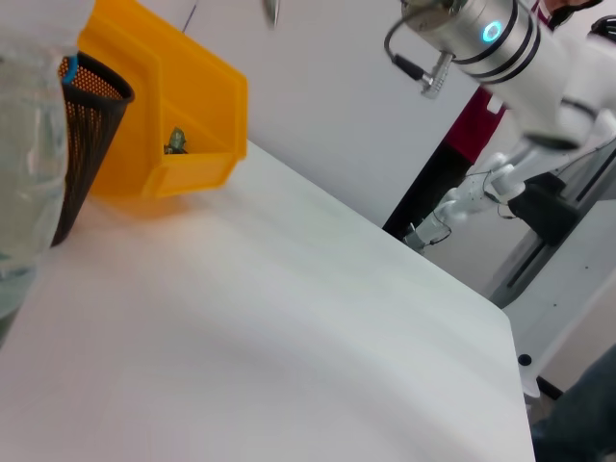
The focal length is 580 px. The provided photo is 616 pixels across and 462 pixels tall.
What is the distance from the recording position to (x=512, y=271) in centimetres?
221.6

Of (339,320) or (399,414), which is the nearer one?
(399,414)

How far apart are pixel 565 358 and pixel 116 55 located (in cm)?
294.9

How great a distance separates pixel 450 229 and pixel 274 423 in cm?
176.9

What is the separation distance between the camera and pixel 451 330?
2.056 feet

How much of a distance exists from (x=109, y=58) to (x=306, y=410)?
27.7cm

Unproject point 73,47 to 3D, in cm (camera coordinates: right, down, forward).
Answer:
(-5.8, -4.8, 15.1)

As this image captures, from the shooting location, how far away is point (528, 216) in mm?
2035

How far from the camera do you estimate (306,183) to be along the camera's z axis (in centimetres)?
82.5

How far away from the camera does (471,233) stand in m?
2.421

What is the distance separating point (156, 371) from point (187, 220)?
0.207 meters

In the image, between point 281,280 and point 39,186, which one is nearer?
point 39,186

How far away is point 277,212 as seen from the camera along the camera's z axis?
2.147 ft

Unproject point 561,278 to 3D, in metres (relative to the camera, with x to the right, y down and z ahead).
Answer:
(0.915, 0.159, 2.080)

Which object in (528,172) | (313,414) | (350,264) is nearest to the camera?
(313,414)

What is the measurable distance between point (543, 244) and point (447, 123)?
1481 mm

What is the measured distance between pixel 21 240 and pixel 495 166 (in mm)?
2172

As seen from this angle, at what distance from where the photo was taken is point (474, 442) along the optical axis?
445 mm

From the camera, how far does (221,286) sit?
441 mm

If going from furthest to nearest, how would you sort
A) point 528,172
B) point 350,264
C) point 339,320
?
point 528,172 → point 350,264 → point 339,320

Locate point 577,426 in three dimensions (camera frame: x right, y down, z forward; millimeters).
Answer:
(600, 422, 1288)

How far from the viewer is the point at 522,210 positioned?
6.672ft

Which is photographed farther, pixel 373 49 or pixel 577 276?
pixel 577 276
